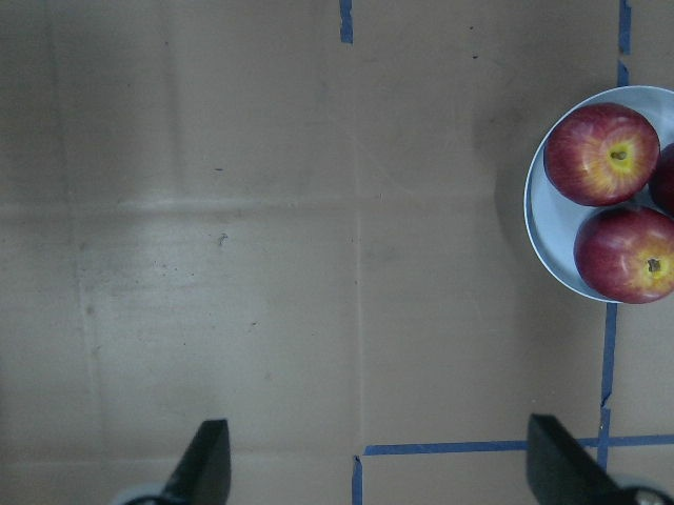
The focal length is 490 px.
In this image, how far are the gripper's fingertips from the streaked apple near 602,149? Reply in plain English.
About 29.2 cm straight-line.

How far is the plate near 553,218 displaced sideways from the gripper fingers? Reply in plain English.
Something like 16.8 cm to the right.

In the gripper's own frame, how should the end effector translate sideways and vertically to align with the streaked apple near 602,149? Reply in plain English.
Shift 17.6 cm to the right and 11.2 cm up.

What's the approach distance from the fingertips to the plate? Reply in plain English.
That'd be 26.6 cm.

